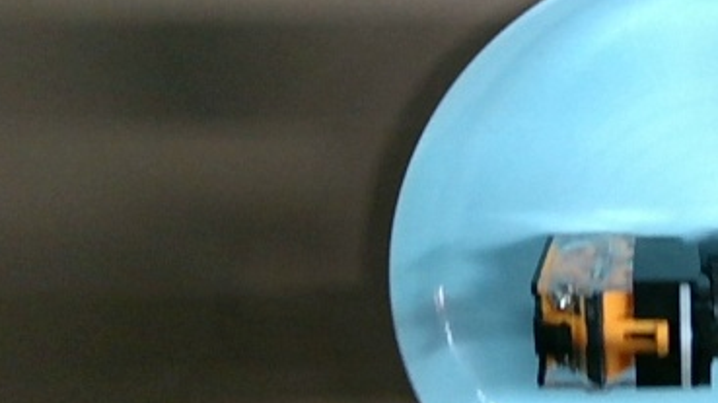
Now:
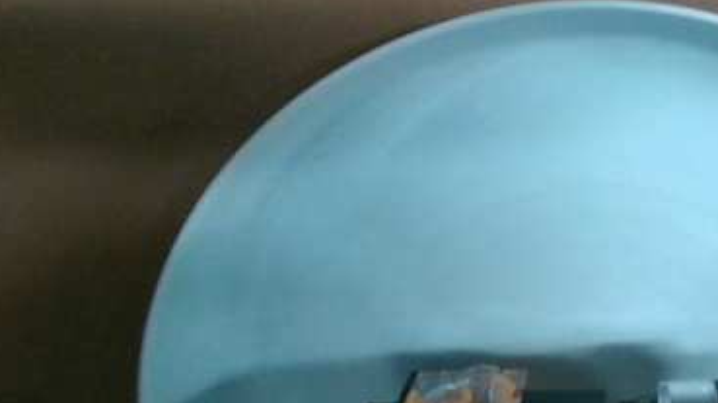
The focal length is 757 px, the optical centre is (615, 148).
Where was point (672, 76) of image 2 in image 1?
out of view
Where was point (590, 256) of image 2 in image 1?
out of view
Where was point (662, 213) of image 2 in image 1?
out of view
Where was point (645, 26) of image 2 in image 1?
out of view
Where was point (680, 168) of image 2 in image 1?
out of view
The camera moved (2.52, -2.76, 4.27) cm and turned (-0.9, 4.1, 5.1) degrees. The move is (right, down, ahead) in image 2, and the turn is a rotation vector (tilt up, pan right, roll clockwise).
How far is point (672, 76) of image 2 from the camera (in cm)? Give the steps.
In image 1: out of view, so can't triangulate
Depth: about 15.4 cm
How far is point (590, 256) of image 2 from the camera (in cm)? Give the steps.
In image 1: out of view, so can't triangulate
Depth: about 16.7 cm
